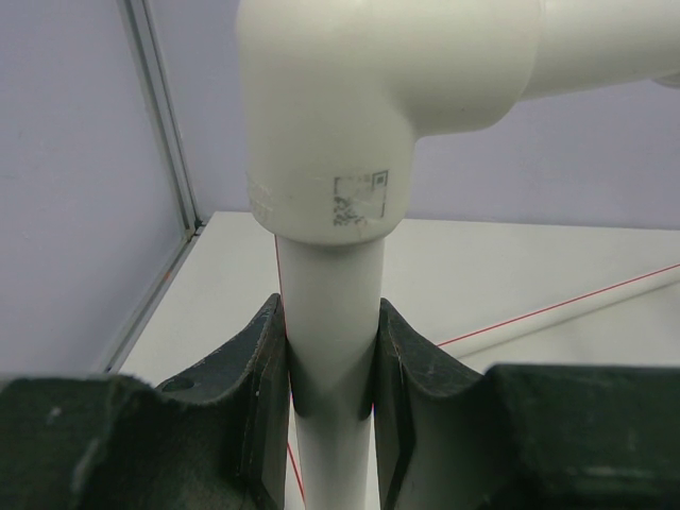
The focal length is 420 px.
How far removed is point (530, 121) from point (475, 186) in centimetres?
12.4

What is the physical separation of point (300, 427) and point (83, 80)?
0.52 metres

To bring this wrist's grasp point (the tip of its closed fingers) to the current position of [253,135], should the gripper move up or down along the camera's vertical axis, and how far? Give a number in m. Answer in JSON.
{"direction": "up", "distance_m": 0.041}

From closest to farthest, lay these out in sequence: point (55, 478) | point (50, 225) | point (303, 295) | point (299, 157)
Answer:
point (55, 478), point (299, 157), point (303, 295), point (50, 225)

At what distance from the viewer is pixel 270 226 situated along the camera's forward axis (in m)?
0.09

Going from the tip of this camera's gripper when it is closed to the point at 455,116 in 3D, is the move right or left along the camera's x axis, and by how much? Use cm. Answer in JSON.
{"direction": "right", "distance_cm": 2.4}

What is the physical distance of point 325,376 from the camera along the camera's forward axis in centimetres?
11.4

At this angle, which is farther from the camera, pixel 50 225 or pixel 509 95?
pixel 50 225

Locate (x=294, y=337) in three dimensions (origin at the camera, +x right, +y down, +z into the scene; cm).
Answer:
(-1.2, 2.1, 11.0)

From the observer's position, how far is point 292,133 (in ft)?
0.23

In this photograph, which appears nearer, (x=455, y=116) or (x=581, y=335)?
(x=455, y=116)

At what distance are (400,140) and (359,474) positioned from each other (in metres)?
0.12

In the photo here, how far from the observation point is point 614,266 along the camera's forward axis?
60.8 cm

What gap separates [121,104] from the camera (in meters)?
0.55

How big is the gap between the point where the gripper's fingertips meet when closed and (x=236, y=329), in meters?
0.40

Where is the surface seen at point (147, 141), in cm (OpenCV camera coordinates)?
(-28.6, -17.1, 61.3)

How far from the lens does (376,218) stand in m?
0.08

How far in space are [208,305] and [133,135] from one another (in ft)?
0.86

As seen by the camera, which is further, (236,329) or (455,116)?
(236,329)

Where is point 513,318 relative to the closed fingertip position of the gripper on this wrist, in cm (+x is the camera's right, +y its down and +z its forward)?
(22.3, 5.9, 37.9)

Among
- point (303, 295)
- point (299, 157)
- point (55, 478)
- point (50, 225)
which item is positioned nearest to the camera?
point (55, 478)

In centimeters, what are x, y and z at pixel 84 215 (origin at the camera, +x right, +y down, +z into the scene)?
(-30.6, -5.0, 49.3)

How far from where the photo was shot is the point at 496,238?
66.7 cm

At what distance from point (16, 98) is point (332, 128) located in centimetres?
46.8

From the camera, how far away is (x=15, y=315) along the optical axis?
16.04 inches

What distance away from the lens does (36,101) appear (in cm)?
41.7
